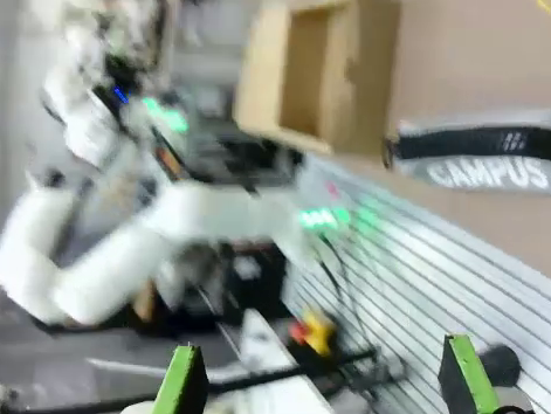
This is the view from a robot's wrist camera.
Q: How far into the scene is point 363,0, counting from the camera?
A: about 52.7 cm
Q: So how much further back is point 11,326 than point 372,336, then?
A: about 277.0 cm
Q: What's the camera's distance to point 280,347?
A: about 100.5 cm
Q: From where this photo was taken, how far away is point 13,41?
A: about 442.9 cm
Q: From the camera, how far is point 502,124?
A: about 32.5 cm
